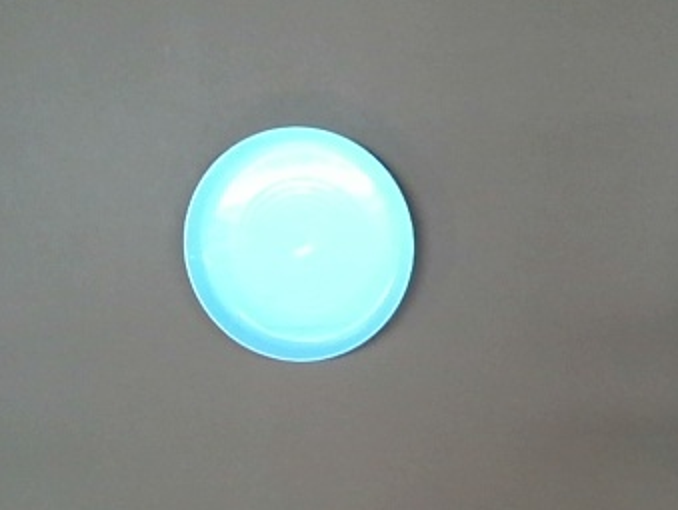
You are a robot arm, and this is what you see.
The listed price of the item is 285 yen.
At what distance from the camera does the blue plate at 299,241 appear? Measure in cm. 64.2
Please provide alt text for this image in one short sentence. An empty light blue plate rests on a plain greyish surface.
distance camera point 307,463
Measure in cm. 65.4
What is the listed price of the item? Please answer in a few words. 285 yen
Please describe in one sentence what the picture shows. The picture shows a single round, light blue plate lying on a plain grey-brown surface.
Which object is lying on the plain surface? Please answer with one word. Plate
